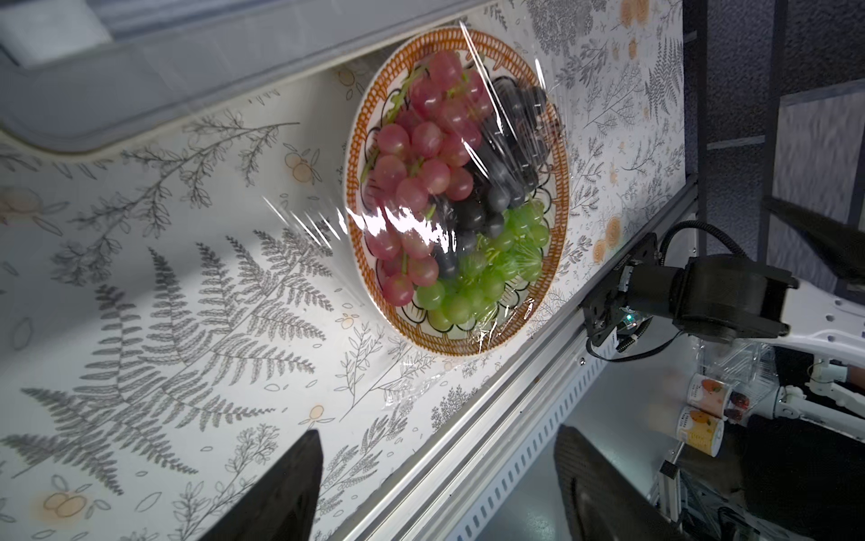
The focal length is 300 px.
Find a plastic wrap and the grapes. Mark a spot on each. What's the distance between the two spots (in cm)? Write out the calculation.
Plastic wrap: at (411, 229), depth ≈ 17.3 cm
Grapes: at (421, 140), depth ≈ 17.2 cm
Gap in the image plane ≈ 4.7 cm
Depth gap = 17.3 − 17.2 = 0.1 cm
Distance = √(gap in the image plane² + depth gap²) = √(4.7² + 0.1²) = 4.7 cm
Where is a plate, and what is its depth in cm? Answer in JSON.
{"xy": [559, 187], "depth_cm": 26.9}
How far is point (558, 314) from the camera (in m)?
0.352
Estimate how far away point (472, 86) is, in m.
0.186
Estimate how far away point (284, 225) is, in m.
0.173
